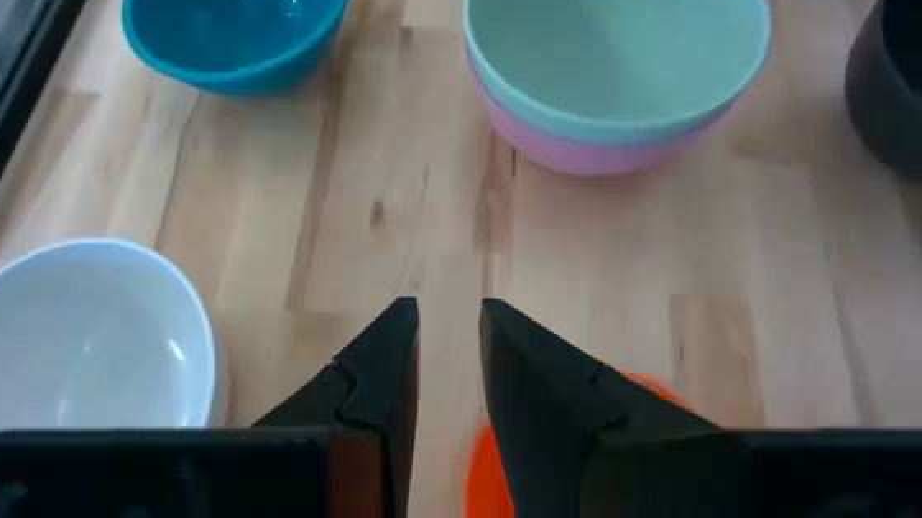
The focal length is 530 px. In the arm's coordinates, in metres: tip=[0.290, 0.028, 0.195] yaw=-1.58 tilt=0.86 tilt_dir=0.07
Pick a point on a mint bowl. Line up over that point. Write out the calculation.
Mint bowl: at (618, 25)
Going straight down, the gripper lands at: (457, 440)
Error right in the image ≈ 0.112 m
Error up in the image ≈ 0.230 m
Image right, in the arm's axes = (cos(yaw), sin(yaw)) = (cos(-1.58), sin(-1.58)) = (-0.009, -1.000)
Image up, in the arm's axes = (-sin(yaw), cos(yaw)) = (1.000, -0.009)
Move = error right × image right + error up × image up = 0.112 × (-0.009, -1.000) + 0.230 × (1.000, -0.009) = (0.229, -0.114) m
New position = tip + move = (0.290, 0.028) + (0.229, -0.114) = (0.519, -0.086) m
Distance to move = √(0.229² + (-0.114)²) = 0.256 m
Already lined up (within 0.02 m)? 0.256 ≥ 0.02, so no
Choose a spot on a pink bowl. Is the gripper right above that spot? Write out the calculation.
Pink bowl: at (610, 148)
Going straight down, the gripper lands at: (457, 440)
Error right in the image ≈ 0.081 m
Error up in the image ≈ 0.121 m
Image right, in the arm's axes = (cos(yaw), sin(yaw)) = (cos(-1.58), sin(-1.58)) = (-0.009, -1.000)
Image up, in the arm's axes = (-sin(yaw), cos(yaw)) = (1.000, -0.009)
Move = error right × image right + error up × image up = 0.081 × (-0.009, -1.000) + 0.121 × (1.000, -0.009) = (0.120, -0.082) m
New position = tip + move = (0.290, 0.028) + (0.120, -0.082) = (0.410, -0.054) m
Distance to move = √(0.120² + (-0.082)²) = 0.145 m
Lined up (within 0.02 m)? 0.145 ≥ 0.02, so no
